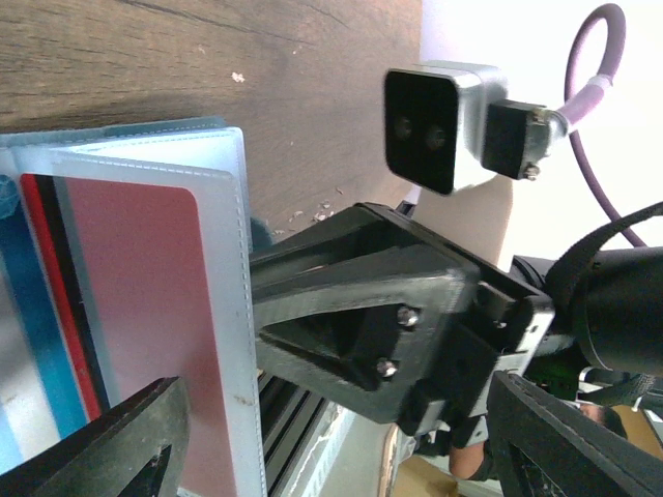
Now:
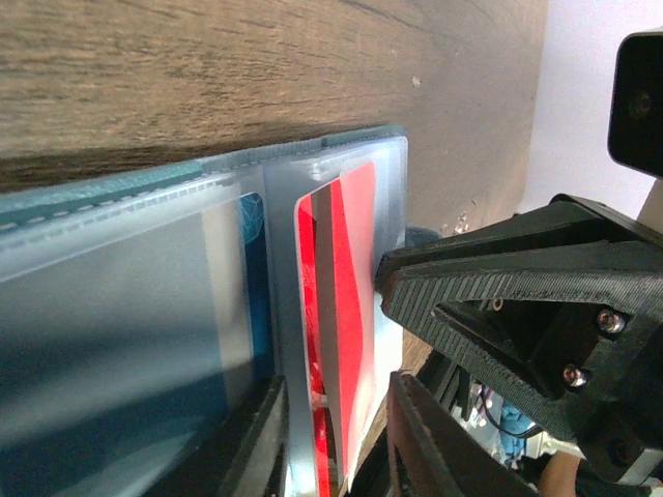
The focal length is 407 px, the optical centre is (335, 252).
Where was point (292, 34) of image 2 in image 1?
[49, 30]
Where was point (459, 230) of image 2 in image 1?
[321, 217]
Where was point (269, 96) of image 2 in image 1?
[23, 87]
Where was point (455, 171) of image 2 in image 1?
[306, 161]
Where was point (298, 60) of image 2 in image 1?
[62, 54]
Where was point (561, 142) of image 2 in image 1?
hidden
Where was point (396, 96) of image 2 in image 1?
[210, 91]
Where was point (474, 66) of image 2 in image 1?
[322, 64]
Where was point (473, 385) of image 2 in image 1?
hidden
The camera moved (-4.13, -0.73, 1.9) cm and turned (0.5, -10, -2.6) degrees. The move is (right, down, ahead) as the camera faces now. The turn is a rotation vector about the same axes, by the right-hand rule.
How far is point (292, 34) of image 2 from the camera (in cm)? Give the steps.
Same point in image 1: (49, 30)
Lens distortion: small
Without the rotation = (49, 30) rotated by (-0.5, 10, 2.6) degrees = (154, 45)
Shift in x = 154 − 292 = -138 px
Pixels from centre = 154 − 335 = -181 px
Depth = (focal length × move right − pixels from centre × move ahead) ÷ shift = (407 × (-4.13) − (-181) × 1.9) ÷ (-138) = (-1680.91 − (-343.9)) ÷ (-138) = -1337.01 ÷ (-138) = 9.7 cm
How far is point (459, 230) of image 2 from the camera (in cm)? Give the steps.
Same point in image 1: (321, 217)
Lens distortion: small
Without the rotation = (321, 217) rotated by (-0.5, 10, 2.6) degrees = (394, 221)
Shift in x = 394 − 459 = -65 px
Pixels from centre = 394 − 335 = 59 px
Depth = (focal length × move right − pixels from centre × move ahead) ÷ shift = (407 × (-4.13) − 59 × 1.9) ÷ (-65) = (-1680.91 − 112.1) ÷ (-65) = -1793.01 ÷ (-65) = 27.6 cm
